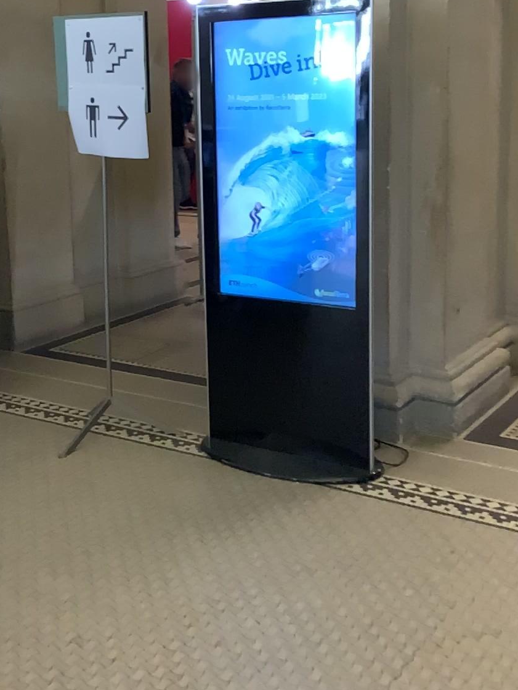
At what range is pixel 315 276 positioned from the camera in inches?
151

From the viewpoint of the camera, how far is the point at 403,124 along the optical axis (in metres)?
3.99

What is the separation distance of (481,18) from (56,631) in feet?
10.3

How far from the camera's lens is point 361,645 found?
2.78m

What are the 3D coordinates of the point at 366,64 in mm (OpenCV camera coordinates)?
(391, -1021, 3526)

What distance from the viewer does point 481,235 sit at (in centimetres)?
471

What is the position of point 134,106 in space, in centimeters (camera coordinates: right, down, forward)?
(-52, -100, 403)

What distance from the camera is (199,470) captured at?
3978mm

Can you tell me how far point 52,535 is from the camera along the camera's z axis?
11.2ft

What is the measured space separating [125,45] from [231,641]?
2381 mm

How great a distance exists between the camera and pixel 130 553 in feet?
10.8

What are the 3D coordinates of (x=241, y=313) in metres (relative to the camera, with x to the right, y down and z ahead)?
(-0.07, -0.13, 4.08)

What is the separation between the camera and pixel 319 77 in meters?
3.62

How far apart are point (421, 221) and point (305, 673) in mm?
2079

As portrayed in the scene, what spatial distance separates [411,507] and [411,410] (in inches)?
28.9

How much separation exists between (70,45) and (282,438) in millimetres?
1830

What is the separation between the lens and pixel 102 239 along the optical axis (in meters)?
4.18
